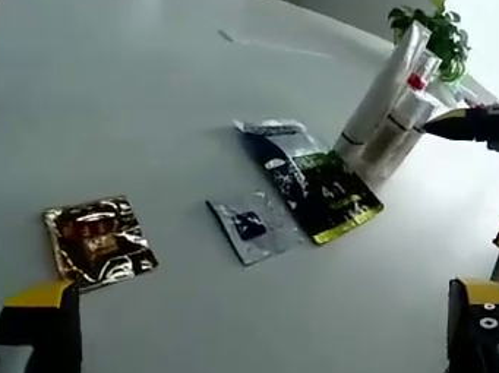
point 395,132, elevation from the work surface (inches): 3
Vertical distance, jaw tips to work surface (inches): 3
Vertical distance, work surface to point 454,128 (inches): 5
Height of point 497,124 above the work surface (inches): 6
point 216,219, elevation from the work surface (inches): 0
